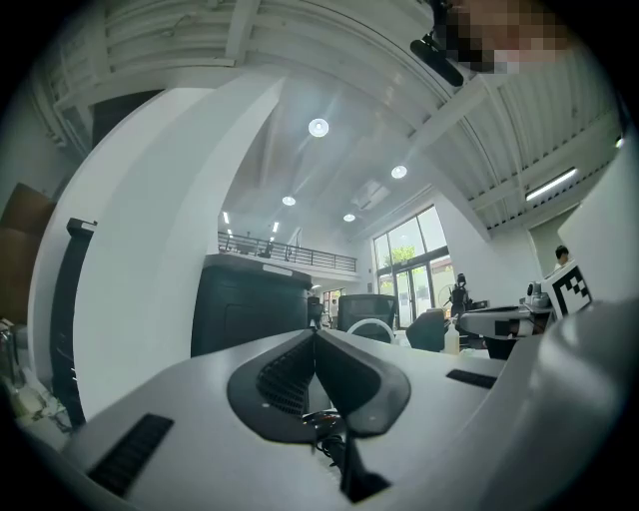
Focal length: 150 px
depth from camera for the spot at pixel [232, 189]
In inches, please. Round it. That's 215 inches.
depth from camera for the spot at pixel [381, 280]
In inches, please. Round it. That's 262 inches.
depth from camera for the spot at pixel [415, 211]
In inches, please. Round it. That's 216 inches.
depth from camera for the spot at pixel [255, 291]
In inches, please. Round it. That's 21 inches.
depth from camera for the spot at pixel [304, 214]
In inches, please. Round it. That's 271 inches.
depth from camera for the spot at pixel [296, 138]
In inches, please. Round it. That's 167 inches.
